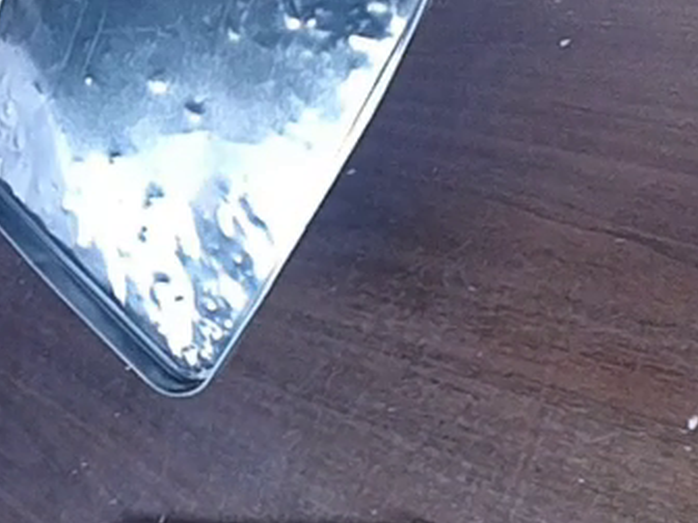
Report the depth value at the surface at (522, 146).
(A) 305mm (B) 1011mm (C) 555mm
A

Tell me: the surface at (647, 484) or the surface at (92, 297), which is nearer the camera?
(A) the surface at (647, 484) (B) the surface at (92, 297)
A

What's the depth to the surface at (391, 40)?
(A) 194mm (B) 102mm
A

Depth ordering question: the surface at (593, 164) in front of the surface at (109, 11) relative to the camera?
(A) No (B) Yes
A

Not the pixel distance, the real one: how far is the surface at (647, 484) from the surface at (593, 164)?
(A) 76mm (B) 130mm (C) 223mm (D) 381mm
B

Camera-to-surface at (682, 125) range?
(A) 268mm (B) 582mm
A

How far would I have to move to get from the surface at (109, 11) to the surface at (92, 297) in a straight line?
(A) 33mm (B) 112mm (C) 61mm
B

